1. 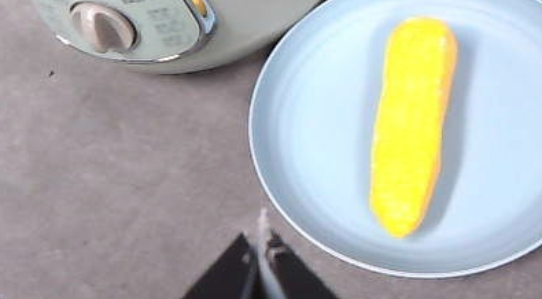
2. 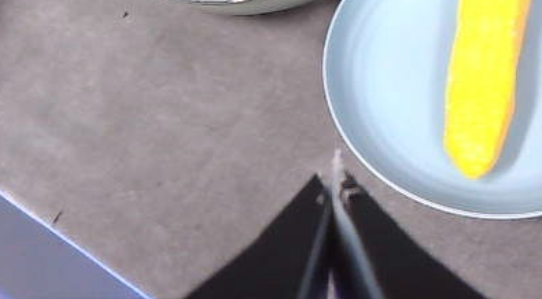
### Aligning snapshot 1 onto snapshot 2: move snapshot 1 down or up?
up

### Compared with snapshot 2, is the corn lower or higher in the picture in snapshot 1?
lower

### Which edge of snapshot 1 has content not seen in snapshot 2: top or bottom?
top

